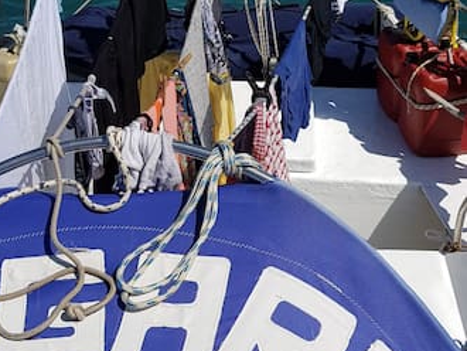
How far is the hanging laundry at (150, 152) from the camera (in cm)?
434.0
